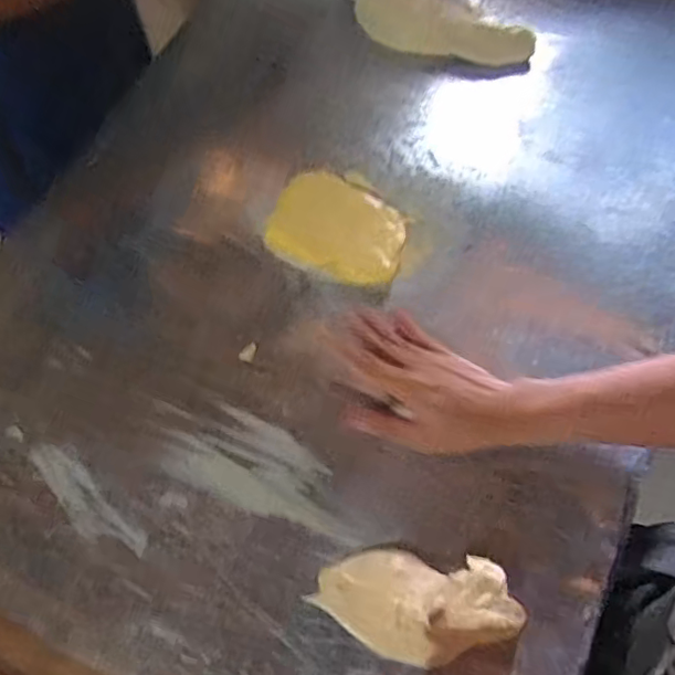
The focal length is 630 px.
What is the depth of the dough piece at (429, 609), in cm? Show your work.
Opposite edges: (306, 599), (525, 619)
True span ≈ 16.8 cm
Apparent span = √((525 − 306)² + (619 − 599)²) = 220 px
Depth = focal length × true span ÷ apparent span = 630 × 16.8 ÷ 220 = 48.1 cm
